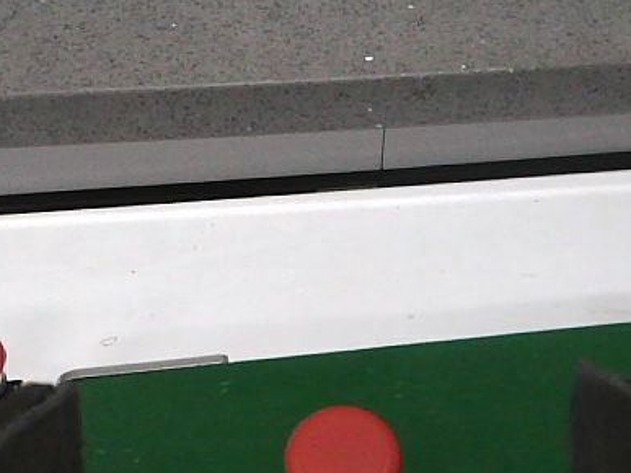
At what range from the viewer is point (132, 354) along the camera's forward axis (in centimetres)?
46.5

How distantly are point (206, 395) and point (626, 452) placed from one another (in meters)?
0.287

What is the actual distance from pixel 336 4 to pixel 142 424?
1.061 ft

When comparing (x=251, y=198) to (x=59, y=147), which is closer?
(x=59, y=147)

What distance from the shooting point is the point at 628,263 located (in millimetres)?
507

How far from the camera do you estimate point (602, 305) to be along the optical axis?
19.04 inches

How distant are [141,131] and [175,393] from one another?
0.675ft

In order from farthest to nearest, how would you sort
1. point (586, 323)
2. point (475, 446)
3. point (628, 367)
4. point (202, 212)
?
1. point (202, 212)
2. point (586, 323)
3. point (628, 367)
4. point (475, 446)

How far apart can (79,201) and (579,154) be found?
0.354 m

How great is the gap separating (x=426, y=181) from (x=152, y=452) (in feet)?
0.984

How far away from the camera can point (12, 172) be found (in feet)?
1.749

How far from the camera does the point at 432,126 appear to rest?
0.533 meters

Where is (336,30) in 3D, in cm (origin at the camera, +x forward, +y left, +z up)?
(52.6, -1.4, 13.5)

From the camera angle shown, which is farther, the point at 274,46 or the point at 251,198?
the point at 251,198

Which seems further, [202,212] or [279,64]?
[202,212]

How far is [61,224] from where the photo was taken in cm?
54.0

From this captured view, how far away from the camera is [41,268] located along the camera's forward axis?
0.512m

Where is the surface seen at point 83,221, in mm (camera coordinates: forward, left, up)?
(542, 156, 10)

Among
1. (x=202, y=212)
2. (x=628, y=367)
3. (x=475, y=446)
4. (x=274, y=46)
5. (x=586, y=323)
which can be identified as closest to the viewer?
(x=475, y=446)

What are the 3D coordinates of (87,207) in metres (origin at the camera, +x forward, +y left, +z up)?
(0.557, 0.158, 0.020)

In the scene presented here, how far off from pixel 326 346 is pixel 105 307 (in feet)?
0.454

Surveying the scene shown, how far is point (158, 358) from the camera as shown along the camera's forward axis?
18.21 inches

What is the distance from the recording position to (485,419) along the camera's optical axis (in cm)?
35.3
